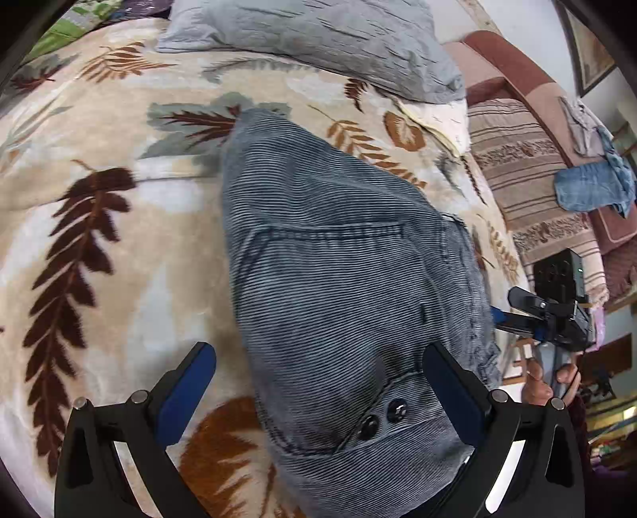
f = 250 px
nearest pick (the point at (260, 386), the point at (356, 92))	The point at (260, 386)
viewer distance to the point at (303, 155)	12.3 cm
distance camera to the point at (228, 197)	10.5 cm
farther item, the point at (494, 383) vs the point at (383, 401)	The point at (494, 383)
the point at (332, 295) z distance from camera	10.7 cm
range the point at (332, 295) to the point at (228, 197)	6.6 cm
